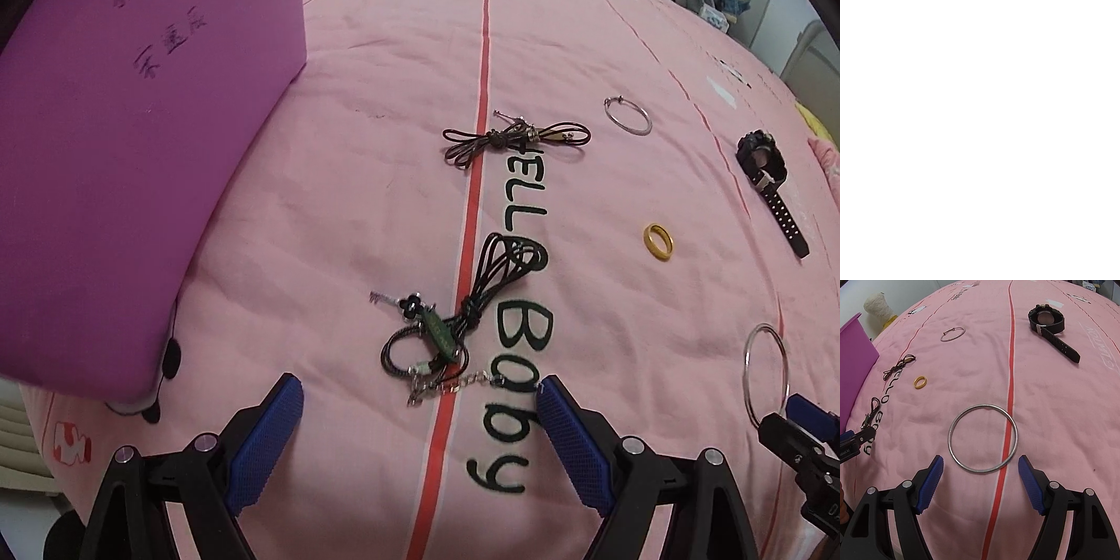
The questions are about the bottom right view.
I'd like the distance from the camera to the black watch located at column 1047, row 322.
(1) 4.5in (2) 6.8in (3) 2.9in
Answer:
(2)
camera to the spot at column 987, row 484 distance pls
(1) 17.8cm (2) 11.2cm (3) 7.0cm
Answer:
(2)
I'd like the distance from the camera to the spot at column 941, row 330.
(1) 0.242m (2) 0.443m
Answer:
(1)
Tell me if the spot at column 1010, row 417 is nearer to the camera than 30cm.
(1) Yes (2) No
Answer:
(1)
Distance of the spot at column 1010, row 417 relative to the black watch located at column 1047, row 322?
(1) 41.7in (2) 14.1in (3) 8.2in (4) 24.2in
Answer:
(3)
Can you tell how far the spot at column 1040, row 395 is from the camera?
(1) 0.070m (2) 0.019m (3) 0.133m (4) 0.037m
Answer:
(3)
